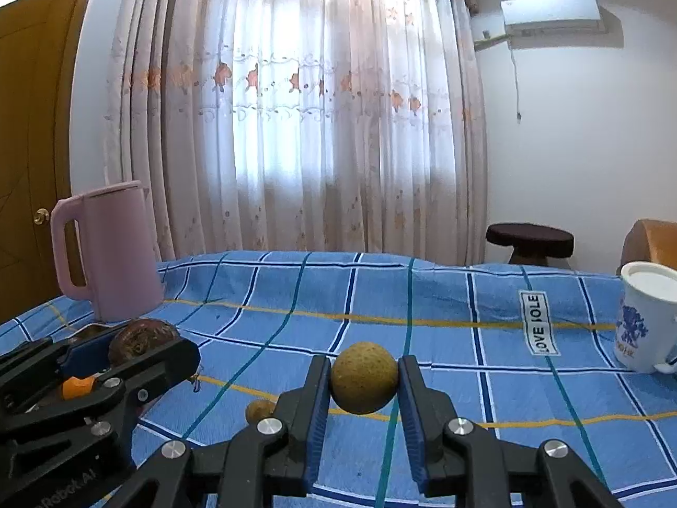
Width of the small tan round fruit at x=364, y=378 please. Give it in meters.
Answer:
Approximately 0.027 m.
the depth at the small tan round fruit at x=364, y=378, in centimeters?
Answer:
Somewhere near 10.8 cm.
